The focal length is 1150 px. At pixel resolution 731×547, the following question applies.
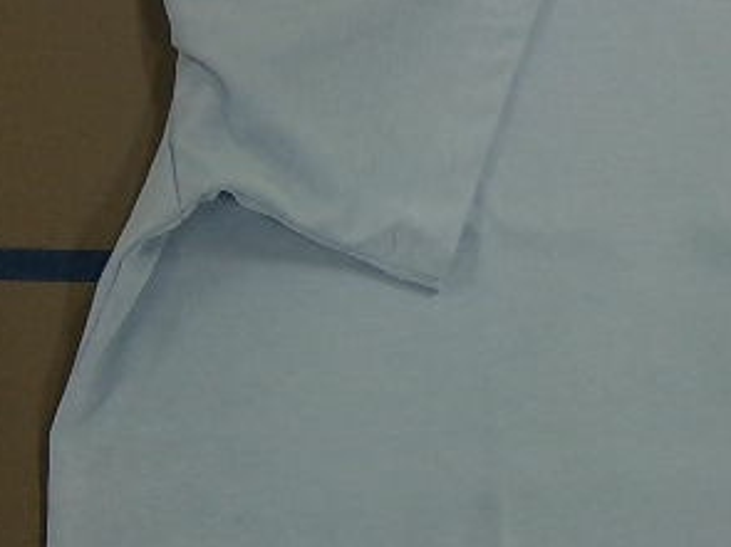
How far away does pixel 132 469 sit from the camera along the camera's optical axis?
348 millimetres

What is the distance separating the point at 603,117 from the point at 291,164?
11.7 cm

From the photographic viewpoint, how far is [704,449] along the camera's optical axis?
15.44 inches

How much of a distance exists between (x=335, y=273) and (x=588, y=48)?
13.1 cm

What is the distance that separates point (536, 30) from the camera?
41.8cm

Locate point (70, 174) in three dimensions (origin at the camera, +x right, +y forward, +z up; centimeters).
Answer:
(-9.2, 36.7, 3.1)

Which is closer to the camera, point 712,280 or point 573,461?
point 573,461

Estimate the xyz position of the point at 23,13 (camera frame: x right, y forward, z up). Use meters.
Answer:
(-0.110, 0.376, 0.084)

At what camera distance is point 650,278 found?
403mm

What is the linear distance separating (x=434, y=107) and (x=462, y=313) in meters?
0.073

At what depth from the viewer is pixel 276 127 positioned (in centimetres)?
38.5

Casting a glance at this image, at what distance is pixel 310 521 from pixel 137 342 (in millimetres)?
77

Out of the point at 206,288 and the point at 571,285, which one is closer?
the point at 206,288

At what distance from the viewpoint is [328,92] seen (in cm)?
39.2

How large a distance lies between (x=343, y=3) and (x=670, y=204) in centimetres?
13.7

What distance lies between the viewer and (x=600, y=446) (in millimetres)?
383

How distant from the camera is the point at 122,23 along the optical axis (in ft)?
1.258

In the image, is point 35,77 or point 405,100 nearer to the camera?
point 35,77

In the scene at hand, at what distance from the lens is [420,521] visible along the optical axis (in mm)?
363

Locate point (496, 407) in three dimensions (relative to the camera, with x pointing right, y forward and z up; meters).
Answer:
(0.043, 0.378, -0.044)

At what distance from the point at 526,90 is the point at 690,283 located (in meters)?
0.090
